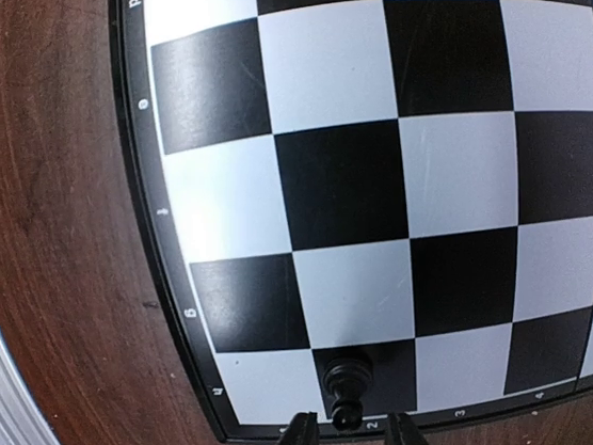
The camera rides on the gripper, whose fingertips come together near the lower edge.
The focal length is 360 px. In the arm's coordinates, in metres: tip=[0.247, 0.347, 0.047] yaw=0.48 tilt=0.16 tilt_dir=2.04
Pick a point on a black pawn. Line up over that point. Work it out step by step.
Black pawn: pixel (348, 378)
Spot straight below the gripper: (351, 431)
Offset right in the picture ≈ -0.001 m
Offset up in the picture ≈ 0.009 m
Picture right, in the arm's axes = (cos(yaw), sin(yaw)) = (cos(0.48), sin(0.48)) = (0.887, 0.462)
Picture up, in the arm's axes = (-sin(yaw), cos(yaw)) = (-0.462, 0.887)
Move = offset right * picture right + offset up * picture up = -0.001 * (0.887, 0.462) + 0.009 * (-0.462, 0.887) = (-0.005, 0.008) m
Goal = tip + move = (0.247, 0.347) + (-0.005, 0.008) = (0.242, 0.355) m
Length of the move = sqrt((-0.005)^2 + 0.008^2) = 0.009 m
Lined up before the move (within 0.02 m)? 0.009 < 0.02, so yes
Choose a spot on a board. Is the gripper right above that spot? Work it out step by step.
Board: pixel (421, 178)
Spot straight below the gripper: (351, 431)
Offset right in the picture ≈ 0.019 m
Offset up in the picture ≈ 0.067 m
Picture right, in the arm's axes = (cos(yaw), sin(yaw)) = (cos(0.48), sin(0.48)) = (0.887, 0.462)
Picture up, in the arm's axes = (-sin(yaw), cos(yaw)) = (-0.462, 0.887)
Move = offset right * picture right + offset up * picture up = 0.019 * (0.887, 0.462) + 0.067 * (-0.462, 0.887) = (-0.014, 0.068) m
Goal = tip + move = (0.247, 0.347) + (-0.014, 0.068) = (0.233, 0.415) m
Length of the move = sqrt((-0.014)^2 + 0.068^2) = 0.069 m
Lined up (within 0.02 m)? 0.069 >= 0.02, so no
